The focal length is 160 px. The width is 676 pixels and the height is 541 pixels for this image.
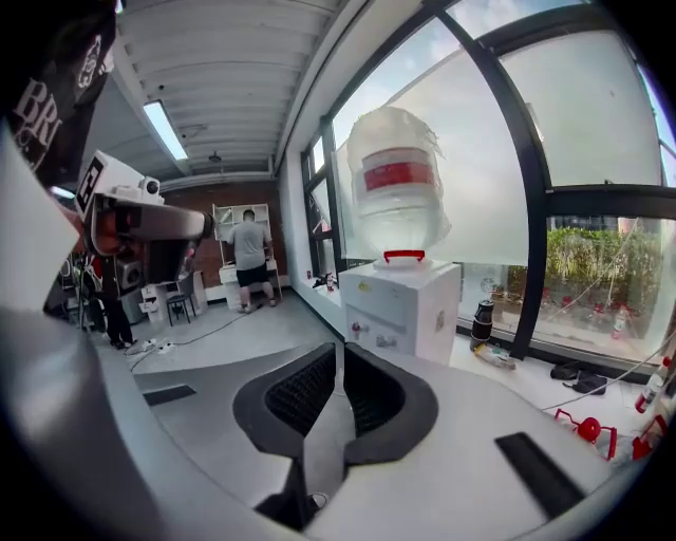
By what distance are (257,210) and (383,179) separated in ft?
10.605

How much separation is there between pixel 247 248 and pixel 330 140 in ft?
6.187

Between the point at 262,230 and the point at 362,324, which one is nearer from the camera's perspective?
the point at 362,324

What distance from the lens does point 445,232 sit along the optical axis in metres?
0.409

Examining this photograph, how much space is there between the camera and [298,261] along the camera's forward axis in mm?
2600

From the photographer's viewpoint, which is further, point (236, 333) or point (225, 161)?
point (225, 161)

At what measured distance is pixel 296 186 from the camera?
244.9 cm

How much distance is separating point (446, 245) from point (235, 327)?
97.77 inches

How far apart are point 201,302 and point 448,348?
363.0 cm

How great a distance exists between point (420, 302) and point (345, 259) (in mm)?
1557

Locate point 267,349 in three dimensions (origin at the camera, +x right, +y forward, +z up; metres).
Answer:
(-0.714, 1.424, -0.829)

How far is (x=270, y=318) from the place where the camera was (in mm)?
2117

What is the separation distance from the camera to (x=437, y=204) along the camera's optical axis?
0.371 meters

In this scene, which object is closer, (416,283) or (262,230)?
(416,283)

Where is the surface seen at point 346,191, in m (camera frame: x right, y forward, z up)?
(0.082, 1.610, 0.791)

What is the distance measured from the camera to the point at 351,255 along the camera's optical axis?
1776mm

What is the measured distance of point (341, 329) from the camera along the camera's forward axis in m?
1.428

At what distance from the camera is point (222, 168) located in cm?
243.8

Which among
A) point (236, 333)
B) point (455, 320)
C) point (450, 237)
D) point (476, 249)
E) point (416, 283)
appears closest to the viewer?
point (416, 283)

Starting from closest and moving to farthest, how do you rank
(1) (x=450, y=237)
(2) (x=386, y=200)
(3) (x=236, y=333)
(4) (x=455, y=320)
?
(2) (x=386, y=200) → (4) (x=455, y=320) → (1) (x=450, y=237) → (3) (x=236, y=333)

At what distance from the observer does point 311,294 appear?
2.135m

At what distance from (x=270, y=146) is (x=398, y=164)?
318.3cm

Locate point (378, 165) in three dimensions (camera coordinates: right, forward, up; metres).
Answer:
(0.102, 0.370, 0.262)
